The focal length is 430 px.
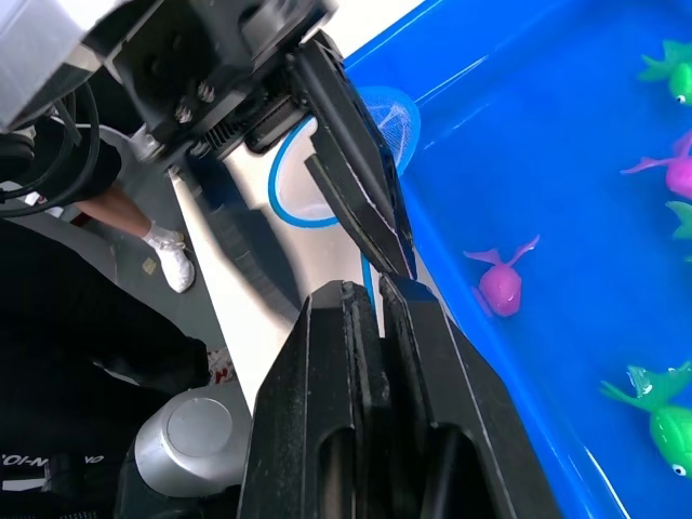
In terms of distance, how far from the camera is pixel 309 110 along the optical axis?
0.141 meters

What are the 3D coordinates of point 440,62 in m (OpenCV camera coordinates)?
(0.055, -0.113, 0.246)

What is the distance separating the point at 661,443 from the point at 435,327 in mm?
146

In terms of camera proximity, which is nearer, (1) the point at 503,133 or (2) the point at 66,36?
(2) the point at 66,36

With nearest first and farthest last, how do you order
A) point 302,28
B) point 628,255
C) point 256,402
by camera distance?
1. point 256,402
2. point 302,28
3. point 628,255

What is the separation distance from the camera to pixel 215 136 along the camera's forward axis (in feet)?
0.457

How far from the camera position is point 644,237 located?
7.64 inches

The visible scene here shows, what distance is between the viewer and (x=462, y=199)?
23.8 cm

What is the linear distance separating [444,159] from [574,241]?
0.089 meters

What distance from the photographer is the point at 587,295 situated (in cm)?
19.3

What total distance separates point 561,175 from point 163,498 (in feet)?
1.215

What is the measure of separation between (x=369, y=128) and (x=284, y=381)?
3.27 inches

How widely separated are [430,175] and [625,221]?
0.341ft

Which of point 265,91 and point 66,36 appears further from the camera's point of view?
point 265,91

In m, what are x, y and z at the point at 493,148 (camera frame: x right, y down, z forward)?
(0.086, -0.063, 0.248)

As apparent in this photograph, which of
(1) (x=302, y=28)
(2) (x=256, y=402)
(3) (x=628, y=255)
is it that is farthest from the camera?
(3) (x=628, y=255)

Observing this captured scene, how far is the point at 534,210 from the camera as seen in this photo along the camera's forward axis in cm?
22.1

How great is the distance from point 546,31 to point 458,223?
130mm

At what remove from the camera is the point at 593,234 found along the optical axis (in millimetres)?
204

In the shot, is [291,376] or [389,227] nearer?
[291,376]

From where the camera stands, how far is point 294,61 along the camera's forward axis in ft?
0.412

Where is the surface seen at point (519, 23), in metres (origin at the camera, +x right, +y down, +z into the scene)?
(0.100, -0.134, 0.242)

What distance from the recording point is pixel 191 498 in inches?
13.41
